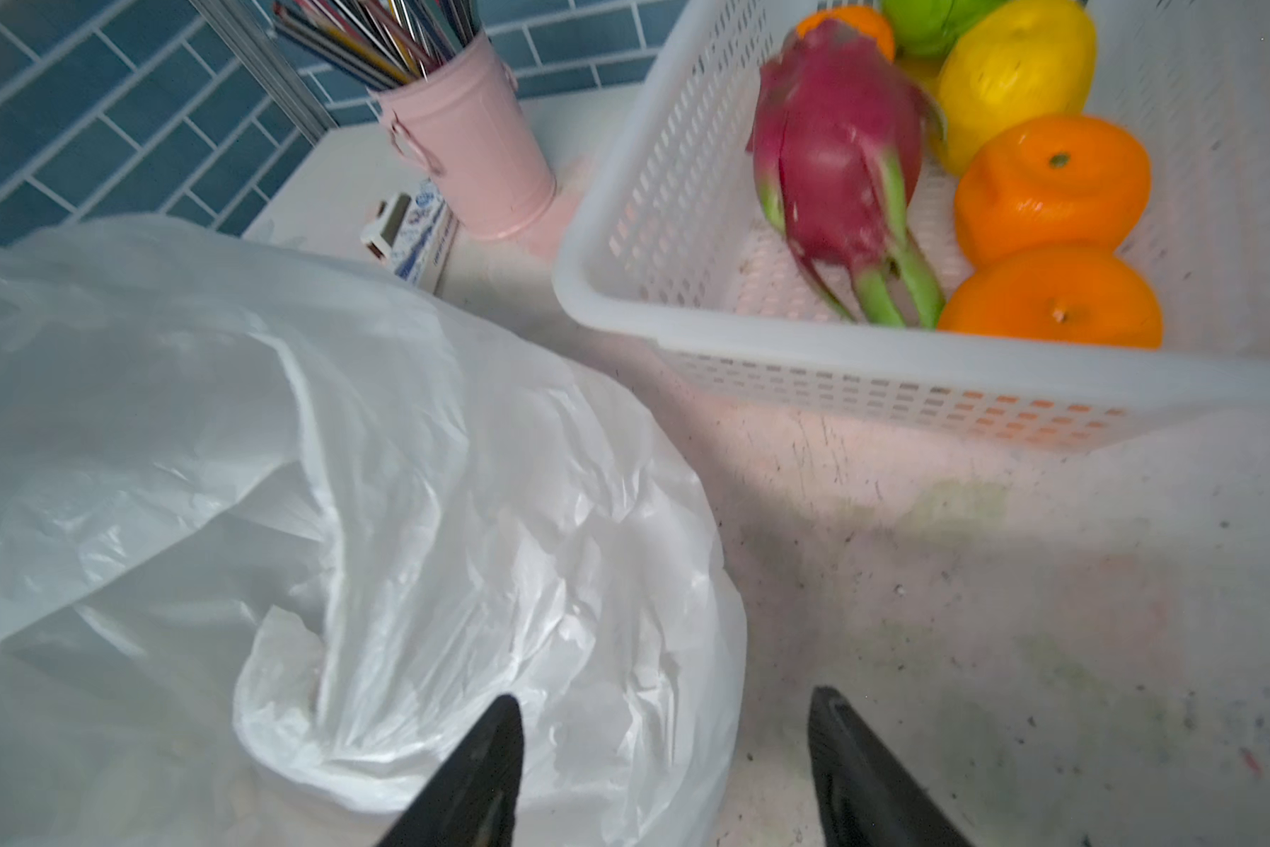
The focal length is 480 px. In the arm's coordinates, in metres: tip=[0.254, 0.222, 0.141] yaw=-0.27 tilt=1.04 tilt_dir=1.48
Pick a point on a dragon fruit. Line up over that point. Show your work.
Dragon fruit: at (842, 114)
Going straight down, the gripper lands at: (743, 735)
Gap right in the image ~ 0.080 m
Gap up in the image ~ 0.218 m
Image right, in the arm's axes = (cos(yaw), sin(yaw)) = (cos(-0.27), sin(-0.27)) = (0.964, -0.267)
Image up, in the arm's axes = (-sin(yaw), cos(yaw)) = (0.267, 0.964)
Move = gap right * image right + gap up * image up = 0.080 * (0.964, -0.267) + 0.218 * (0.267, 0.964) = (0.135, 0.189) m
Goal = tip + move = (0.254, 0.222) + (0.135, 0.189) = (0.389, 0.411) m
Length of the move = sqrt(0.135**2 + 0.189**2) = 0.232 m
Lined up before the move (within 0.02 m)? 0.232 >= 0.02, so no
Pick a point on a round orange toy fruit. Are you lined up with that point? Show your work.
Round orange toy fruit: at (1064, 294)
Going straight down, the gripper lands at: (743, 735)
Gap right in the image ~ 0.147 m
Gap up in the image ~ 0.136 m
Image right, in the arm's axes = (cos(yaw), sin(yaw)) = (cos(-0.27), sin(-0.27)) = (0.964, -0.267)
Image up, in the arm's axes = (-sin(yaw), cos(yaw)) = (0.267, 0.964)
Move = gap right * image right + gap up * image up = 0.147 * (0.964, -0.267) + 0.136 * (0.267, 0.964) = (0.178, 0.092) m
Goal = tip + move = (0.254, 0.222) + (0.178, 0.092) = (0.432, 0.314) m
Length of the move = sqrt(0.178**2 + 0.092**2) = 0.200 m
Lined up (within 0.02 m)? 0.200 >= 0.02, so no
